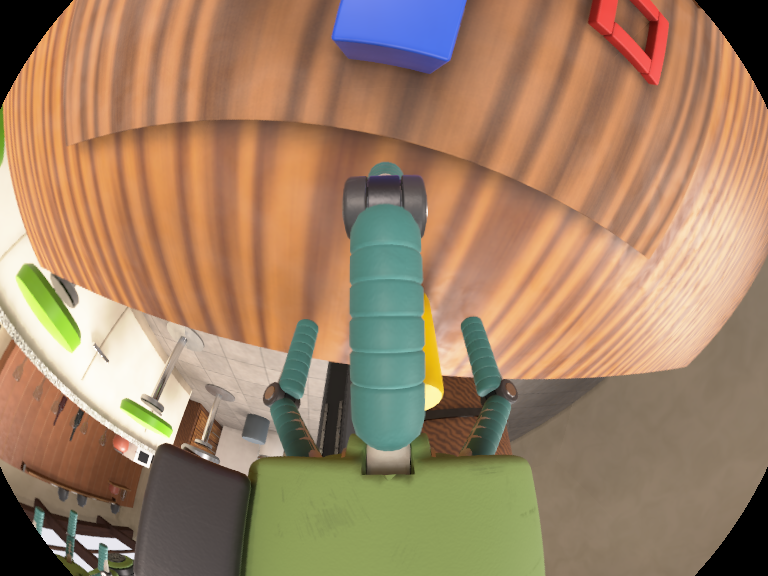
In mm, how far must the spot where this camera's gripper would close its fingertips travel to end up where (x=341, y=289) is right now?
117

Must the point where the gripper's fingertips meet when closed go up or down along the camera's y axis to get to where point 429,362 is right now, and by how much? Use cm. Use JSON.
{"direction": "down", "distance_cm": 5.4}

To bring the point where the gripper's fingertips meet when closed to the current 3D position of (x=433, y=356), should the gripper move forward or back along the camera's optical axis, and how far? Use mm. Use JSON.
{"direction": "forward", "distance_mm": 54}

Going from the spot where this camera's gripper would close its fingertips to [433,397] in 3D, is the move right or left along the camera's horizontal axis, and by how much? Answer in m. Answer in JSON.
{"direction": "right", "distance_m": 0.035}

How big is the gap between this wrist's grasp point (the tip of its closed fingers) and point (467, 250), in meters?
0.110

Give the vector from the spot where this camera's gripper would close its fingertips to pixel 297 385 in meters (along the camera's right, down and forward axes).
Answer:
(-0.045, 0.049, -0.017)

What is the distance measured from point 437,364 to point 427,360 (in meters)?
0.013

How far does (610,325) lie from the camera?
11.32 inches

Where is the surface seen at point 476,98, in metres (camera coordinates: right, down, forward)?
(0.056, -0.115, 0.118)

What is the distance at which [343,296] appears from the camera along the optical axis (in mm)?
247

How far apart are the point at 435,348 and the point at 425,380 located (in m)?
0.038

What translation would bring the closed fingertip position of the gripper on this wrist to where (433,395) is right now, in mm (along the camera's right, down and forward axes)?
(35, 81, 44)

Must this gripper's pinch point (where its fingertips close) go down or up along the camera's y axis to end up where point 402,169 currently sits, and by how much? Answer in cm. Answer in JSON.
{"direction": "up", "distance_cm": 8.4}

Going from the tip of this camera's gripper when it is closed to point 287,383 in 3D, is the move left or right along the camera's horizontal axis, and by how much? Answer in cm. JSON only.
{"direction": "left", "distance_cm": 5.0}

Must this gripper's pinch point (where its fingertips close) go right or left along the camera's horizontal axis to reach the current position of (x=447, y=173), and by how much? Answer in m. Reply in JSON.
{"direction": "right", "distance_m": 0.044}

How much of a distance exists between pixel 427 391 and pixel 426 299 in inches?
3.66

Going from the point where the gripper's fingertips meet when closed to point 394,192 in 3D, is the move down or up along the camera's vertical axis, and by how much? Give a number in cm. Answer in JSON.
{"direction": "up", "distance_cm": 1.8}

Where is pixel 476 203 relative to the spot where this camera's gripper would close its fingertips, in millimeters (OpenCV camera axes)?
(70, -66, 51)

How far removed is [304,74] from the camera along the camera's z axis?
0.109 meters

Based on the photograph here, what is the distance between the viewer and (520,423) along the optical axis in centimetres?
287.5
